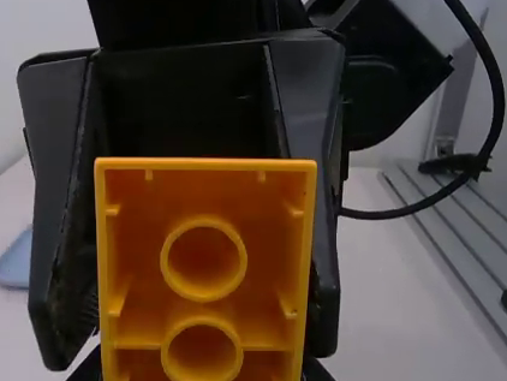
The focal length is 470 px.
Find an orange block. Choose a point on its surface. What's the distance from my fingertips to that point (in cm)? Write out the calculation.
Where the fingertips would meet: pixel (195, 369), depth ≈ 9.5 cm
Orange block: pixel (204, 237), depth ≈ 8.0 cm
Ahead = object depth - fingertip depth = 8.0 - 9.5 = -1.5 cm
Right of the fingertips ≈ 0.2 cm
Down from the fingertips ≈ -2.8 cm
Straight-line distance = √(ahead² + right² + down²) = √((-1.5)² + 0.2² + (-2.8)²) = 3.2 cm
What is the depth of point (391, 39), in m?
0.205
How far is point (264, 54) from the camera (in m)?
0.123
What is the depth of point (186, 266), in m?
0.080
